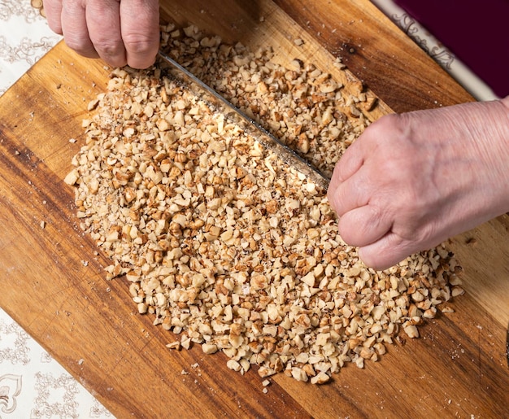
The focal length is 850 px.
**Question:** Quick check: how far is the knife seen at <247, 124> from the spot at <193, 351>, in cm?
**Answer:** 14.8

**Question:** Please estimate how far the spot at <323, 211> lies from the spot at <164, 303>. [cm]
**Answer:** 11.5

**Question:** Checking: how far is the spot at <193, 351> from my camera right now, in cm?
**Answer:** 54.1

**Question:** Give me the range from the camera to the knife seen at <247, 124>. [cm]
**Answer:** 53.7

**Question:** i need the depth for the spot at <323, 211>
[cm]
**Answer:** 53.7

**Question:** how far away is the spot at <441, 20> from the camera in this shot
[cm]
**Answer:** 55.7

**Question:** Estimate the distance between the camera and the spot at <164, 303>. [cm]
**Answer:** 53.3

